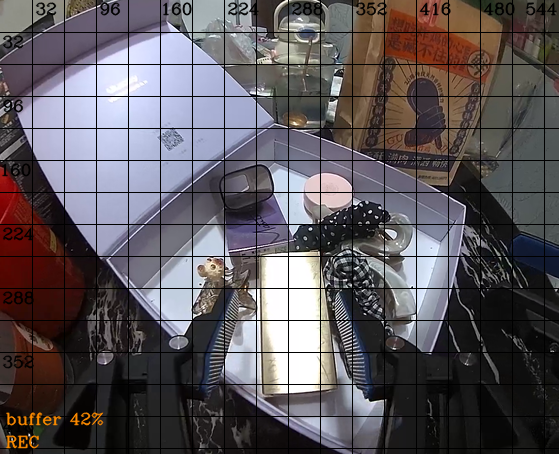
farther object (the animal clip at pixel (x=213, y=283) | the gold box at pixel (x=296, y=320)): The animal clip
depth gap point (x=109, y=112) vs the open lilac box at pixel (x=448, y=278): 2.6cm
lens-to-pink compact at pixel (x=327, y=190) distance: 25.0cm
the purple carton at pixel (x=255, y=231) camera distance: 20.5cm
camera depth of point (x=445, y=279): 16.4cm
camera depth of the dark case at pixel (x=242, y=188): 20.1cm
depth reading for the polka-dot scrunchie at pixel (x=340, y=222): 18.9cm
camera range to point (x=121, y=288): 21.0cm
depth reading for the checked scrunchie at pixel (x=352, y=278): 16.6cm
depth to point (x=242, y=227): 20.9cm
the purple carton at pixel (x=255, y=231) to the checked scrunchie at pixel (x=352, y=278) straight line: 8.4cm
